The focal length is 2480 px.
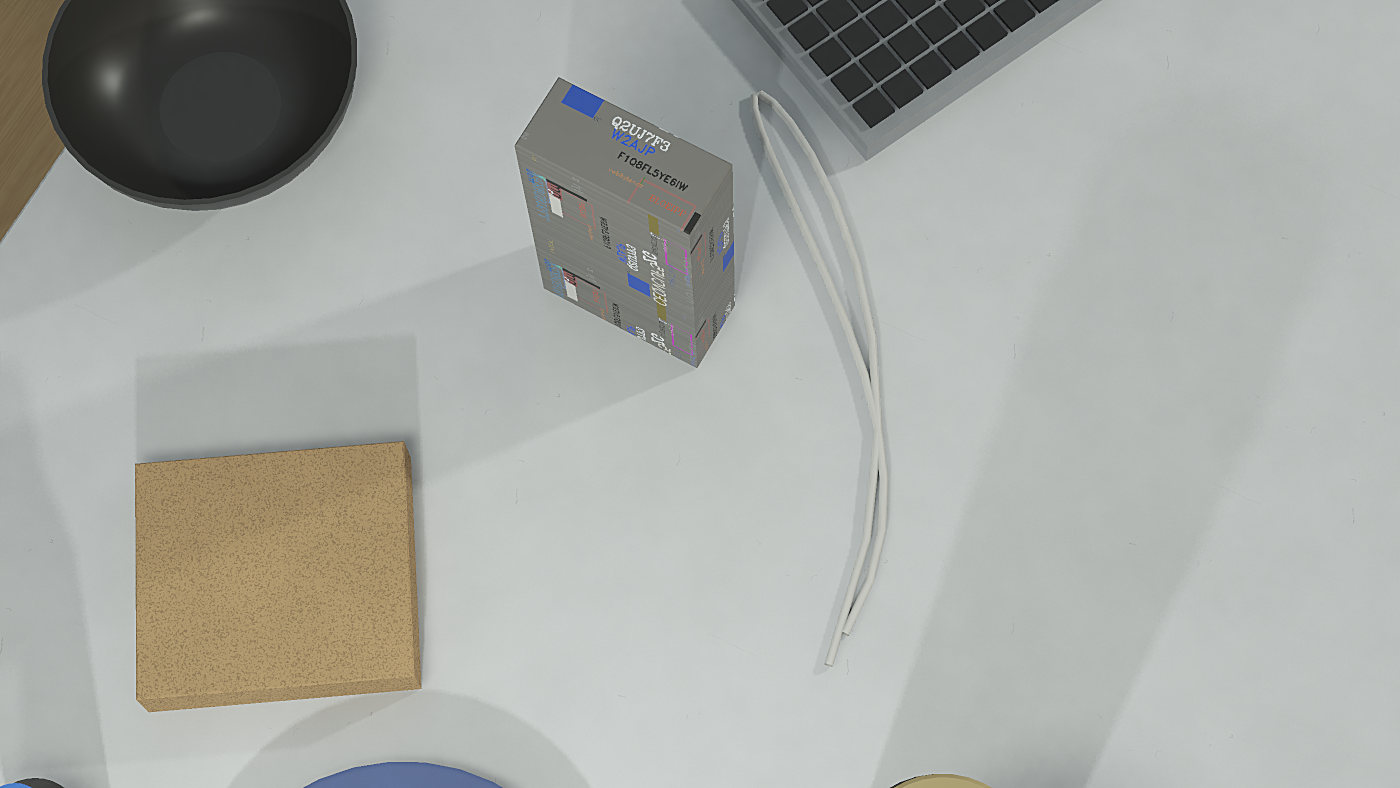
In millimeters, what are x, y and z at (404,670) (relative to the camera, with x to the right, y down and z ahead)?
(-143, 134, 1200)

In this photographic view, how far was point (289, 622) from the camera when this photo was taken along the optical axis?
120.9cm

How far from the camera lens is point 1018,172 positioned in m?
1.315

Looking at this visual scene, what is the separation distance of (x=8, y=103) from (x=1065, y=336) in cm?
121.3

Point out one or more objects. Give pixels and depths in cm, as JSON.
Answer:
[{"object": "bowl", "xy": [198, 93], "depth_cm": 133.5}]

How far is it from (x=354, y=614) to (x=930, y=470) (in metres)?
0.298

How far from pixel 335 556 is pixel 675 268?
0.736 feet

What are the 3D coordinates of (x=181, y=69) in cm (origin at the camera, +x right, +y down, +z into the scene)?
(-28.0, -17.5, 134.0)

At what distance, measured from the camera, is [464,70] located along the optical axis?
1342 millimetres

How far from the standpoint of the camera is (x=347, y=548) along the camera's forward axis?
122.1cm

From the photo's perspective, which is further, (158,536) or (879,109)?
(879,109)

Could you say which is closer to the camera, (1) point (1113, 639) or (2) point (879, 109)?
(1) point (1113, 639)

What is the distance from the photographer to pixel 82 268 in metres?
1.306

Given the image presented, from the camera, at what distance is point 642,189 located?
3.691ft

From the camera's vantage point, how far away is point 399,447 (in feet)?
4.064

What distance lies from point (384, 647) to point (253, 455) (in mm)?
121

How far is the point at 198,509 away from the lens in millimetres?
1230
